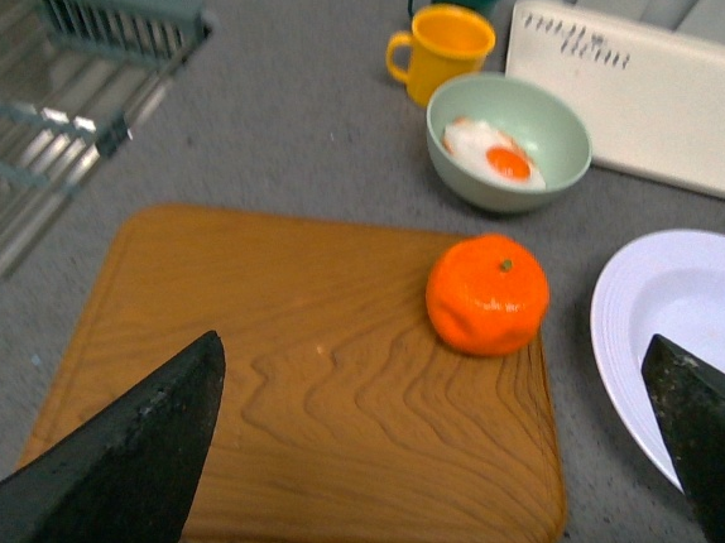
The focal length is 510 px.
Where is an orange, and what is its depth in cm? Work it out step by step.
Location: (486, 292)
Opposite edges: (426, 295), (550, 295)
Span in pixels = 550 - 426 = 124 px
Real span ≈ 7.5 cm
Distance from the camera = focal length * real span / span in pixels = 510 * 7.5 / 124 = 30.8 cm
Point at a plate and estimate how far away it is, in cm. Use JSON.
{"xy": [713, 328], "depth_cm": 37.8}
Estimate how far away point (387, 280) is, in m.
0.357
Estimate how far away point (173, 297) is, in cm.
32.8
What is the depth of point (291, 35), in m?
0.540
